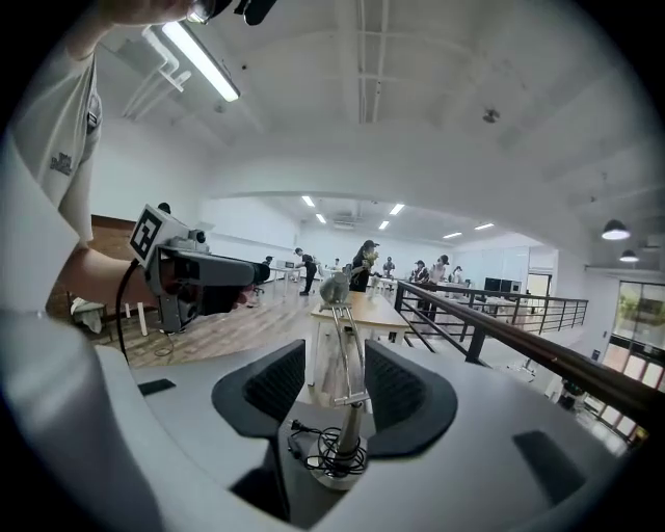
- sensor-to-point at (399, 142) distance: 2.00 m
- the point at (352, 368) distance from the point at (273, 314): 2.04 m
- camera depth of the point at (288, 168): 2.29 m
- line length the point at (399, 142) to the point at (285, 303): 4.15 m
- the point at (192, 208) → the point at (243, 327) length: 2.52 m
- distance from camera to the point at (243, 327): 2.27 m
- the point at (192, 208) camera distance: 2.37 m
